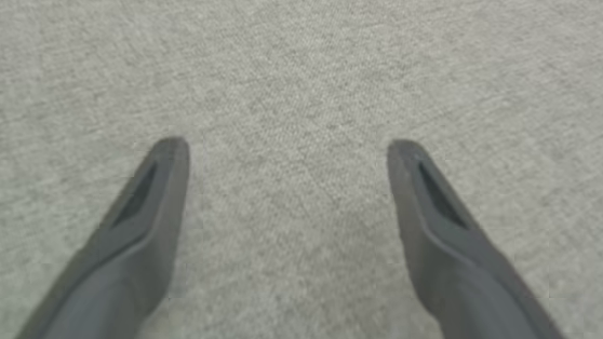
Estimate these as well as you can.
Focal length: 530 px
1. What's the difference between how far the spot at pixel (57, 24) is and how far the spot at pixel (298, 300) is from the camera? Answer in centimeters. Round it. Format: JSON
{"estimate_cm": 4}
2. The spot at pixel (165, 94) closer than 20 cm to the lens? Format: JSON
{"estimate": true}
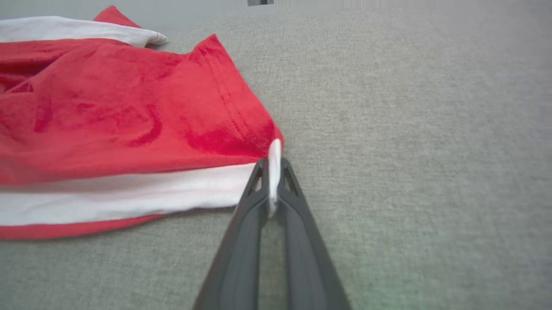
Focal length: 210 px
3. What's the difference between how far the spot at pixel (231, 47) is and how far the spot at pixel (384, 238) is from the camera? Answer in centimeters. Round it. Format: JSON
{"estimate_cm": 11}
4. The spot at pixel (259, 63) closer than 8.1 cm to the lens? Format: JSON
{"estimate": false}
